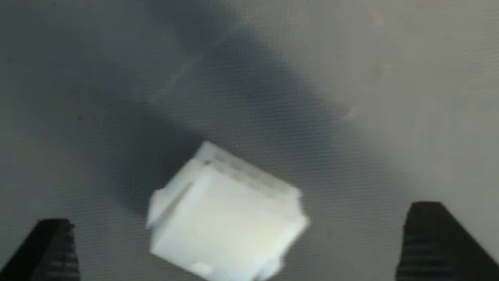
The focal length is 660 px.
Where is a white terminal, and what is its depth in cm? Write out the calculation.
Location: (227, 218)
Edge pixels: (161, 188), (286, 253)
Size in pixels = sqrt((286 - 161)^2 + (253 - 188)^2) = 141 px
Real size: about 2.9 cm
Depth = focal length * real size / size in pixels = 660 * 2.9 / 141 = 13.6 cm
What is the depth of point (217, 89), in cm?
13.7
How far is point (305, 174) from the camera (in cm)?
14.3
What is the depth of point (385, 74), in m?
0.136
